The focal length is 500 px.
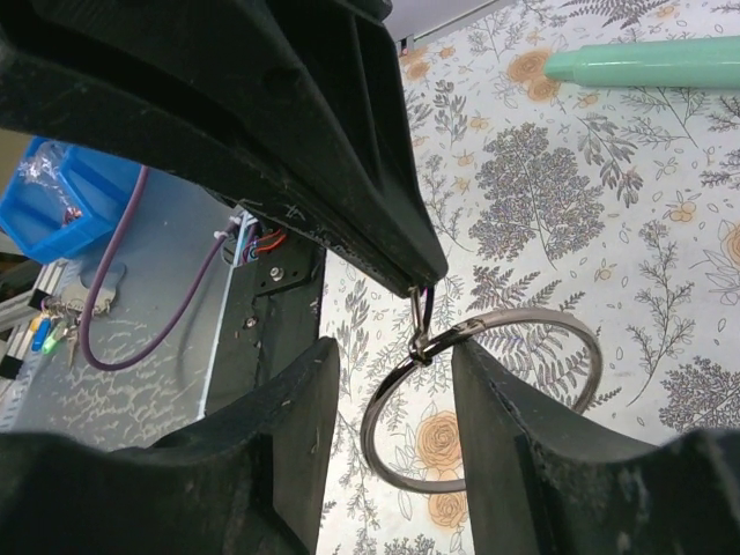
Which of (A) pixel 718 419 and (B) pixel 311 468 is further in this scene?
(A) pixel 718 419

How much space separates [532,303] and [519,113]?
200 mm

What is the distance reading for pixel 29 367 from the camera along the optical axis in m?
0.70

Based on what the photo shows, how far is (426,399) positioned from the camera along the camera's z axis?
361 mm

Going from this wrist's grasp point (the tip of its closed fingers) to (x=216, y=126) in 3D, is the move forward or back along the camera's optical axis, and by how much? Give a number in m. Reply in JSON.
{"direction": "back", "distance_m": 0.037}

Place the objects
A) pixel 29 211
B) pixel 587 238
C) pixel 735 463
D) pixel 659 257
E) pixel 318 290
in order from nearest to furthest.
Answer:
pixel 735 463 < pixel 659 257 < pixel 587 238 < pixel 318 290 < pixel 29 211

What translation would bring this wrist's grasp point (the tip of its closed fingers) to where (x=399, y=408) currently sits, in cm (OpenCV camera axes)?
(1.5, 7.7, 22.0)

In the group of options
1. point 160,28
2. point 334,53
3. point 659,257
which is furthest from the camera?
point 659,257

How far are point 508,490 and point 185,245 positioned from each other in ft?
2.07

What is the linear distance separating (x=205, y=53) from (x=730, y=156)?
14.44 inches

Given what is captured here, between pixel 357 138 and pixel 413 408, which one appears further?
pixel 413 408

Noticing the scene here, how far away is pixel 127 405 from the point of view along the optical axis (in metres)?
0.54

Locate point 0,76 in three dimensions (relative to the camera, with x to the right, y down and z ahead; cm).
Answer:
(-6.1, -3.3, 8.6)

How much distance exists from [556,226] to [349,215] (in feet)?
0.93

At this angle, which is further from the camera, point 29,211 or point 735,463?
point 29,211

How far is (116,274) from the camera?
2.298 ft

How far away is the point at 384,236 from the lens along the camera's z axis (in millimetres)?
140

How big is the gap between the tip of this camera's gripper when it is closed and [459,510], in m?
0.21

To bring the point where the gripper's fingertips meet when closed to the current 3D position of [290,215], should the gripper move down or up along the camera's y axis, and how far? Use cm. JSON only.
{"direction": "up", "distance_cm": 3.6}

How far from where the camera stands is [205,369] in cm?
50.3

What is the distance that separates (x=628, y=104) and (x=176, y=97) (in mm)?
398

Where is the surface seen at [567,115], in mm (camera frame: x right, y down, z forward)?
(171, -141, 424)

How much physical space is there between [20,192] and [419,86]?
63.1 centimetres

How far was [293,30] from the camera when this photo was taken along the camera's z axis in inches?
5.06

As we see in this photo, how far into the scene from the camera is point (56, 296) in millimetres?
758

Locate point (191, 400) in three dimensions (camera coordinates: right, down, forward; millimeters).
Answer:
(-171, 119, 490)

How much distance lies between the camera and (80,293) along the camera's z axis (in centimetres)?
72.8
